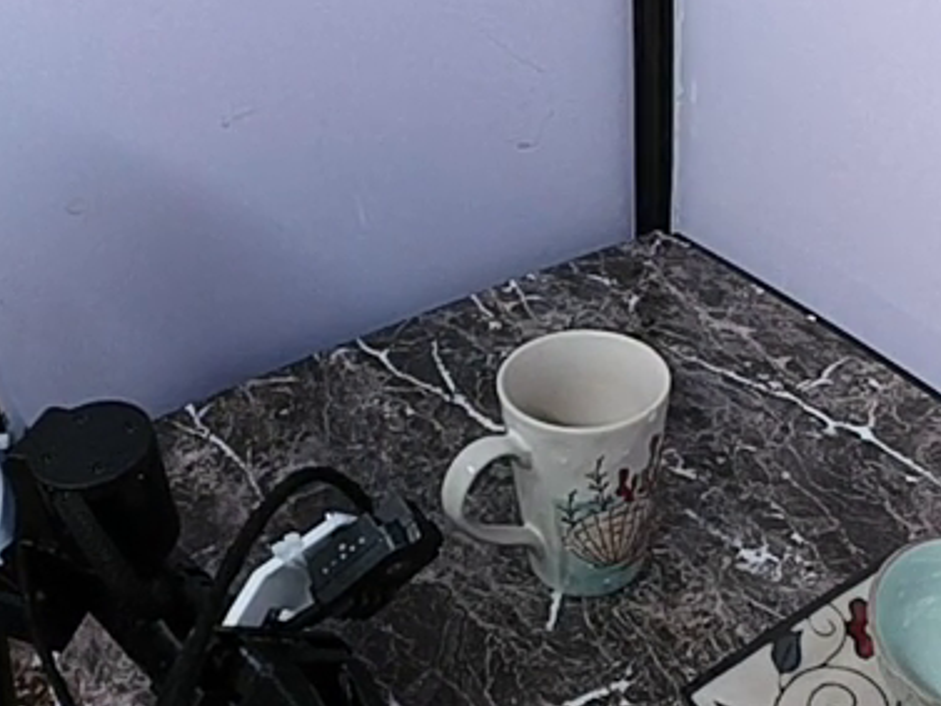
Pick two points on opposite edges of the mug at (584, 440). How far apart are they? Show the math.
True size: about 13.6 cm
Opposite edges: (527, 553), (636, 340)
Apparent size = sqrt((636 - 527)^2 + (553 - 340)^2) = 239 px
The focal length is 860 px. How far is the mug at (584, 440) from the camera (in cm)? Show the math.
Distance from the camera = focal length * true size / apparent size = 860 * 13.6 / 239 = 48.9 cm
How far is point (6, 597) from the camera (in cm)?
36.1
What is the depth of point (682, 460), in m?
0.604
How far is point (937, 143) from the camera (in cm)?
57.5
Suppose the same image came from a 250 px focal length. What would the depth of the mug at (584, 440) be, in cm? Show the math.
Distance from the camera = focal length * true size / apparent size = 250 * 13.6 / 239 = 14.2 cm
